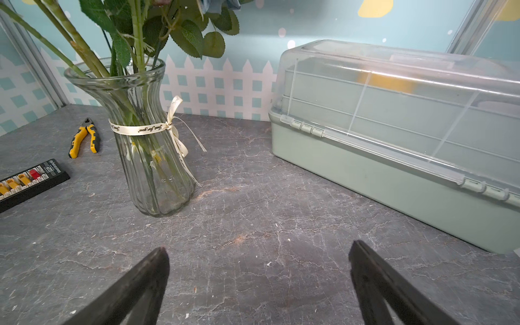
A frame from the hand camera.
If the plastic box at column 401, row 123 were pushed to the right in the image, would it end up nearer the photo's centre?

No

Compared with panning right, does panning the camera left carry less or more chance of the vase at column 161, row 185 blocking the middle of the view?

More

